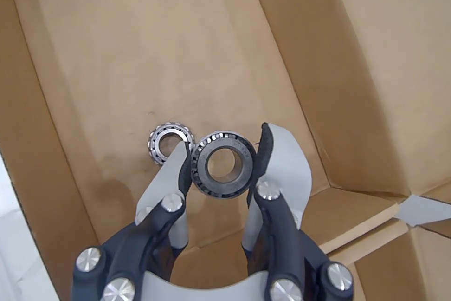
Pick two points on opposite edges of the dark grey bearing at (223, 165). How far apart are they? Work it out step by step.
Physical span ≈ 3.7 cm
Edges: (223, 131), (223, 199)
Span in pixels = 199 - 131 = 68 px
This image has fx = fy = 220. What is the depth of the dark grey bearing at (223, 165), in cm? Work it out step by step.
Depth = focal length * physical span / span in pixels = 220 * 3.7 / 68 = 12.0 cm
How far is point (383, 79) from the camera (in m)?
0.132
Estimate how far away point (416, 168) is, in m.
0.131
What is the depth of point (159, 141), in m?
0.171
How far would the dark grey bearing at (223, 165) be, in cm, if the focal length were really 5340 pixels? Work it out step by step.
Depth = focal length * physical span / span in pixels = 5340 * 3.7 / 68 = 290.6 cm
